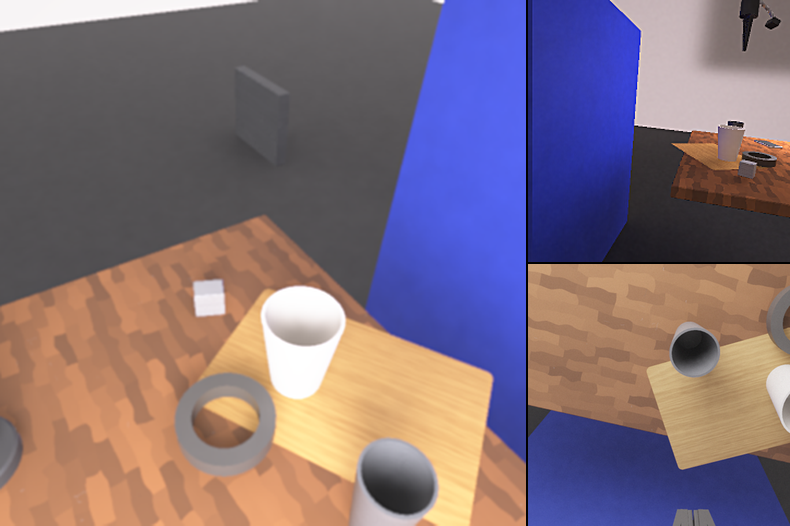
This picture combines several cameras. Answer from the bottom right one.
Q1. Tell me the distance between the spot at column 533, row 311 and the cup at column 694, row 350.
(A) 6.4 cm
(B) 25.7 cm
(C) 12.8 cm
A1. B

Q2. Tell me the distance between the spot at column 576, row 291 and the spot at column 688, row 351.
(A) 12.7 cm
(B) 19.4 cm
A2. B

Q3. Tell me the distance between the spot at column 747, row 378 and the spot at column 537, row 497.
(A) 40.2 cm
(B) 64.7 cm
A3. B

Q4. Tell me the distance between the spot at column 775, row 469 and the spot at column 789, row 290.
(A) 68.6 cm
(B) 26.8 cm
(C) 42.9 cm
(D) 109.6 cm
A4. D

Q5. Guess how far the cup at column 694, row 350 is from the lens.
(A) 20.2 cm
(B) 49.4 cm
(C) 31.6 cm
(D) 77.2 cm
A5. B

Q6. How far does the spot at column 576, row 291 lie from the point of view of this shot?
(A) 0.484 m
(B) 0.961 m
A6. A

